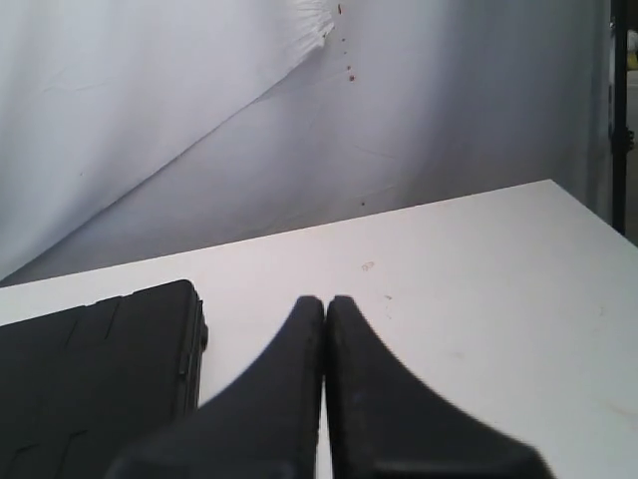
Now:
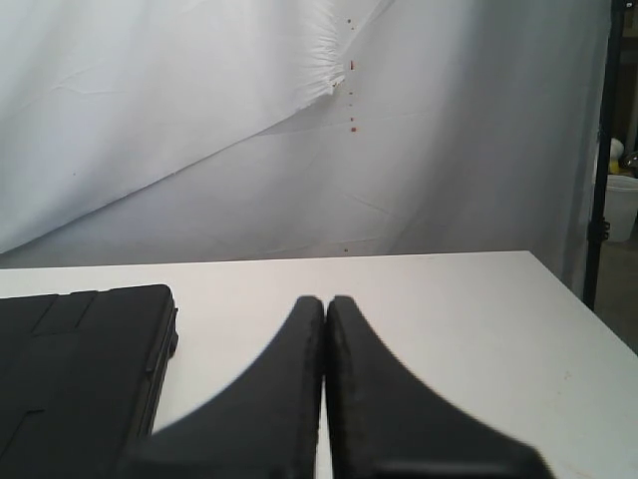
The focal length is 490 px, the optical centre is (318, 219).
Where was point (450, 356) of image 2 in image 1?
[479, 309]
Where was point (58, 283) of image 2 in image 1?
[84, 292]
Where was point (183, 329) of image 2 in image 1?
[212, 319]
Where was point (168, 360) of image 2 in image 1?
[202, 354]
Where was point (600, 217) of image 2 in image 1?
[623, 126]
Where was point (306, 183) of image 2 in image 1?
[312, 143]
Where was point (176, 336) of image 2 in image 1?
[206, 328]
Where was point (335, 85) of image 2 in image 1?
[325, 35]
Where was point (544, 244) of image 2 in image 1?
[567, 165]
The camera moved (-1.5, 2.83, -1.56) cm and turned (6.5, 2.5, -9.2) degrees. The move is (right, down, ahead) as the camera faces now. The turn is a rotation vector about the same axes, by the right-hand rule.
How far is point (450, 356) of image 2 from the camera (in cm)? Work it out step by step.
Match in image 1: (479, 309)
Lens distortion: small
Without the rotation = (479, 309) rotated by (-6.5, -2.5, 9.2) degrees = (439, 390)
Parallax in y = 390 − 356 = 34 px
Pixels from centre = 390 − 219 = 171 px
Depth = (focal length × move down − pixels from centre × move ahead) / parallax = (490 × 2.83 − 171 × (-1.56)) / 34 = (1386.7 − (-266.76)) / 34 = 1653.46 / 34 = 48.6 cm
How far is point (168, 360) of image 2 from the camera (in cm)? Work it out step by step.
Match in image 1: (202, 354)
Lens distortion: small
Without the rotation = (202, 354) rotated by (-6.5, -2.5, 9.2) degrees = (149, 394)
Parallax in y = 394 − 360 = 34 px
Pixels from centre = 394 − 219 = 175 px
Depth = (focal length × move down − pixels from centre × move ahead) / parallax = (490 × 2.83 − 175 × (-1.56)) / 34 = (1386.7 − (-273)) / 34 = 1659.7 / 34 = 48.8 cm
